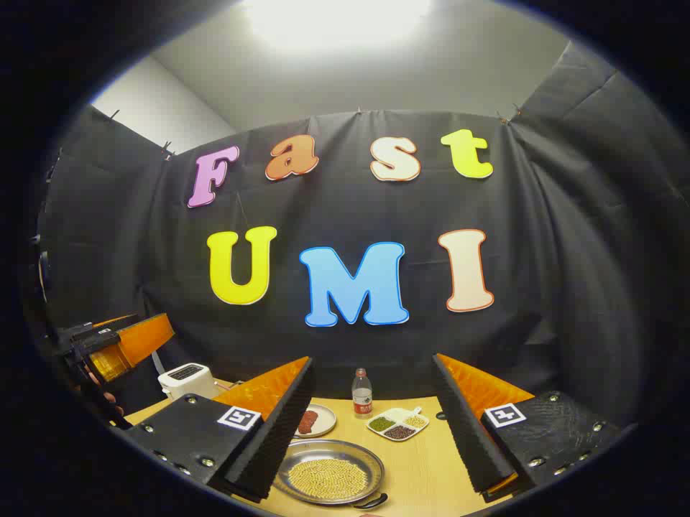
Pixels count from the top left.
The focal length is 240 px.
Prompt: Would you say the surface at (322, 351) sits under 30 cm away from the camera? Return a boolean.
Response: False

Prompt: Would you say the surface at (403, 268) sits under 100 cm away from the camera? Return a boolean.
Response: True

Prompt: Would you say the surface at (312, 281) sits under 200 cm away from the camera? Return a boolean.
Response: True

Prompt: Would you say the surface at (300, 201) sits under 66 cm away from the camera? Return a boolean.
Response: False

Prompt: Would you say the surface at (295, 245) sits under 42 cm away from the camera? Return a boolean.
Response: False

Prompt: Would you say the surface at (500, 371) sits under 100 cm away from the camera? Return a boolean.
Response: True

